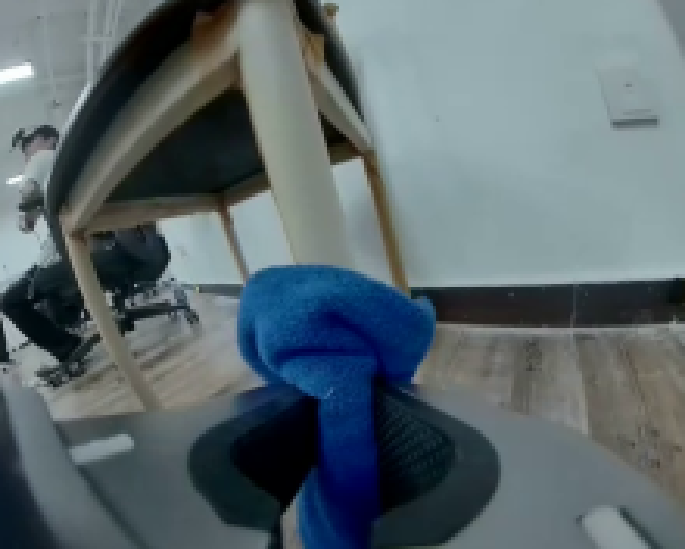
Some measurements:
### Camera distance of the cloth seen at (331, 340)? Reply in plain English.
Approximately 3.3 in.

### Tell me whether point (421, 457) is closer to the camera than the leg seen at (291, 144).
Yep.

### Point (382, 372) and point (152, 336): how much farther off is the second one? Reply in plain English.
I'd say 33.6 in.

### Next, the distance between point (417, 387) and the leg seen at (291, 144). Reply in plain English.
The distance is about 4.8 in.

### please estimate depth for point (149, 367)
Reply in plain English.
Roughly 24.2 in from the viewpoint.

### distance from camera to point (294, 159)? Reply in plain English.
About 3.9 in.

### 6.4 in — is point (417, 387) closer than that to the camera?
Yep.

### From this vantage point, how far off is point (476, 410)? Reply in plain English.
That's 2.5 in.

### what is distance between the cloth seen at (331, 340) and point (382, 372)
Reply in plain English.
About 1.1 in, straight-line.

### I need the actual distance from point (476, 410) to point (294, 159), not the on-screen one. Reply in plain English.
5.0 in or so.

